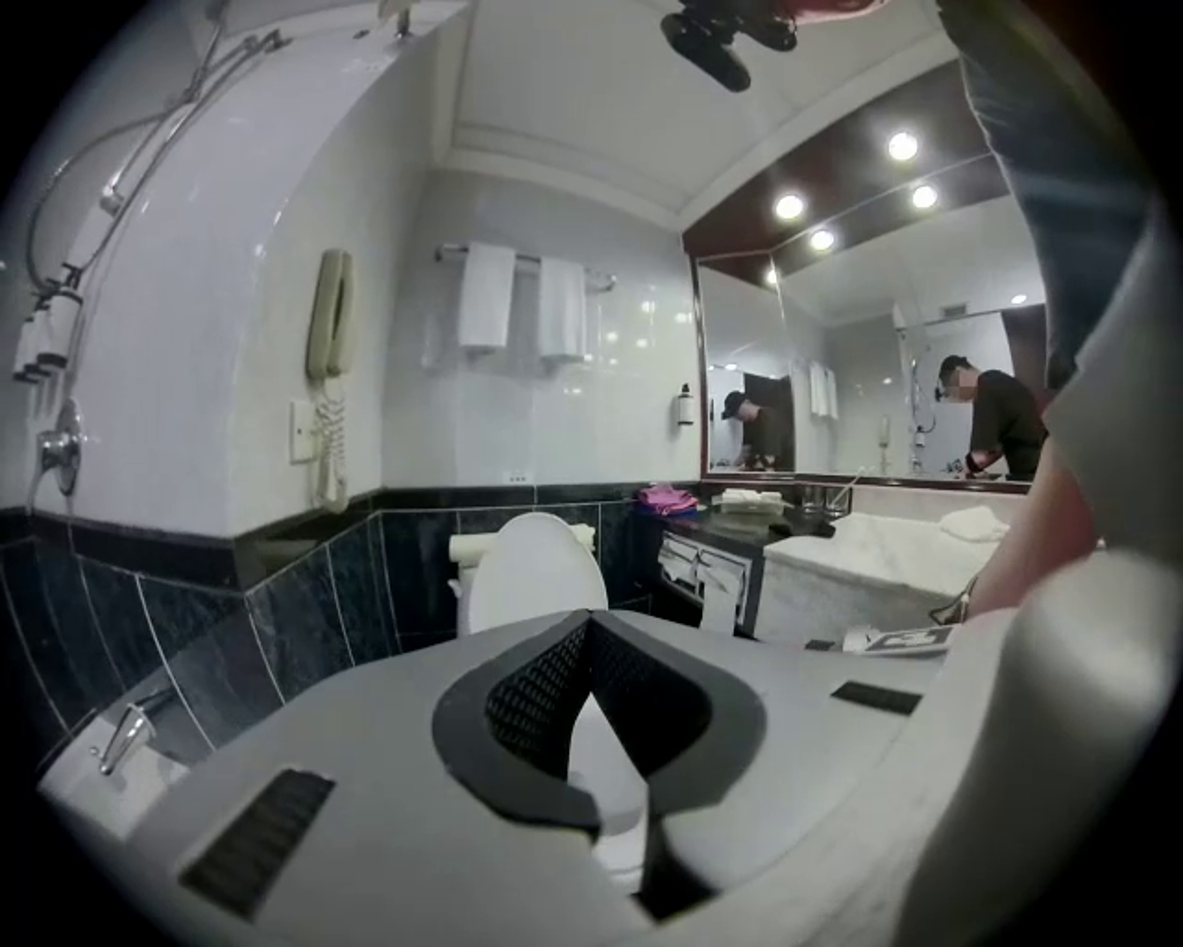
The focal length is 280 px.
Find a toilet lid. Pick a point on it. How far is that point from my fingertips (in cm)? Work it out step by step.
Where the fingertips would meet: pixel (608, 599), depth ≈ 11.0 cm
Toilet lid: pixel (536, 570), depth ≈ 67.0 cm
Forward = object depth - fingertip depth = 67.0 - 11.0 = 56.0 cm
Right of the fingertips ≈ -13.8 cm
Down from the fingertips ≈ 19.5 cm
Distance = sqrt(forward^2 + right^2 + down^2) = sqrt(56.0^2 + (-13.8)^2 + 19.5^2) = 60.9 cm
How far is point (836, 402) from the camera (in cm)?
112.2
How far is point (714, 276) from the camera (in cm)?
111.6
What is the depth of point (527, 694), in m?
0.067
